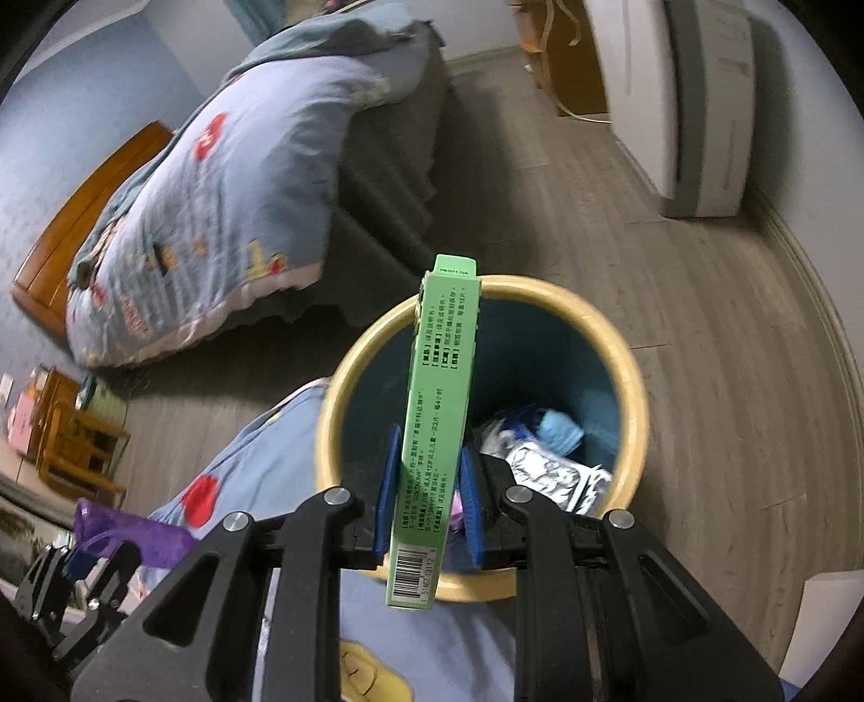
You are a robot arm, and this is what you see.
breadth of the green medicine box at (440, 427): 0.7in
the green medicine box at (440, 427) depth value: 4.0in
